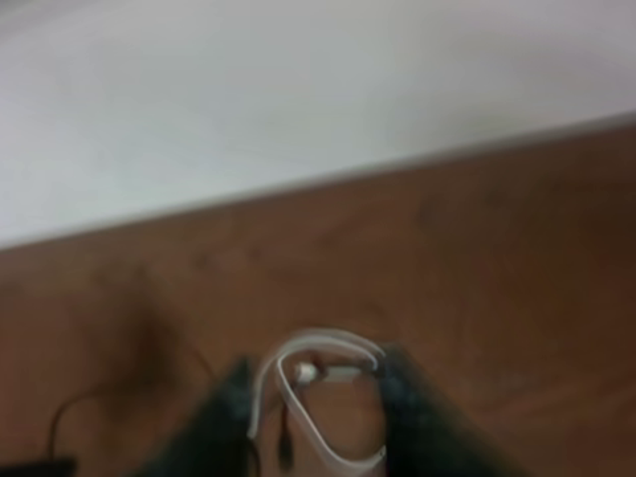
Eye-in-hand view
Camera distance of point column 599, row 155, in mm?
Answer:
538 mm
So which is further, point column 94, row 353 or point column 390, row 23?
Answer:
point column 94, row 353
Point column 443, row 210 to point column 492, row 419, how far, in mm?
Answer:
256 mm
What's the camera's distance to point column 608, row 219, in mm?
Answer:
501 mm
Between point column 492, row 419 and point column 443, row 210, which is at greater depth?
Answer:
point column 443, row 210
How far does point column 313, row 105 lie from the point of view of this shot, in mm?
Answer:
513 mm
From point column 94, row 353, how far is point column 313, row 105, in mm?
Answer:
491 mm
